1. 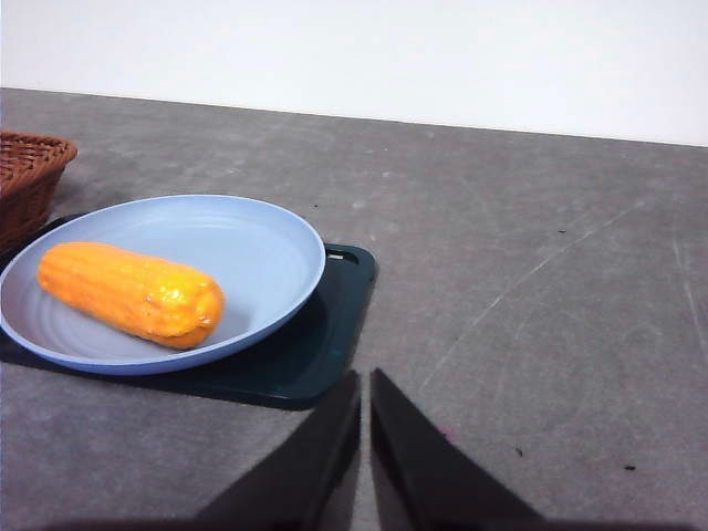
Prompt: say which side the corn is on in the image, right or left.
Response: left

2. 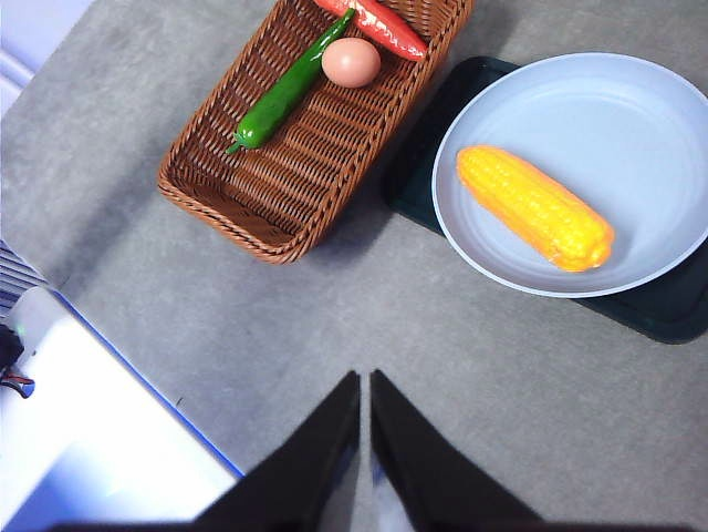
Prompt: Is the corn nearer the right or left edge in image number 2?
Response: right

